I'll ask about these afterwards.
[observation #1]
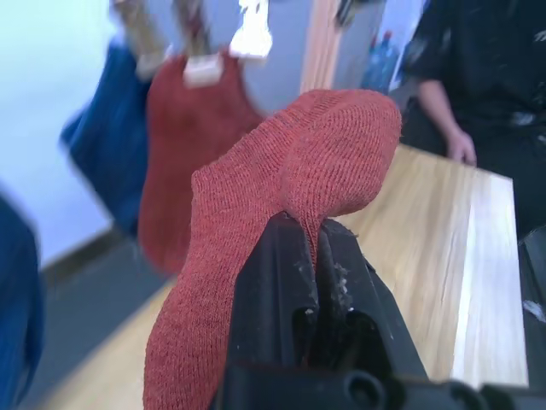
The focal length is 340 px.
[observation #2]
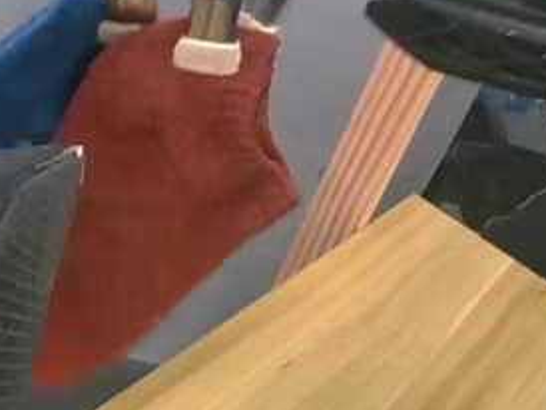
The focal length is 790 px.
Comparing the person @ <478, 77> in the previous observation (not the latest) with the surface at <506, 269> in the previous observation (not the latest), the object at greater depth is the person @ <478, 77> in the previous observation (not the latest).
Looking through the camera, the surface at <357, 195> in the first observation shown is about one hundred millimetres away.
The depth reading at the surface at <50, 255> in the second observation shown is ninety-one millimetres.
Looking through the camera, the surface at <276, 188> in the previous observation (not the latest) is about one hundred nineteen millimetres away.
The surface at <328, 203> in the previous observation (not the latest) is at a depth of ninety-three millimetres.
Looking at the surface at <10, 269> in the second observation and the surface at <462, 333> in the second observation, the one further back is the surface at <462, 333> in the second observation.
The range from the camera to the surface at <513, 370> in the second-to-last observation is two hundred ninety millimetres.
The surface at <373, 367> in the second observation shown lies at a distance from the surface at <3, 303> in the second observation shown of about four hundred eighteen millimetres.
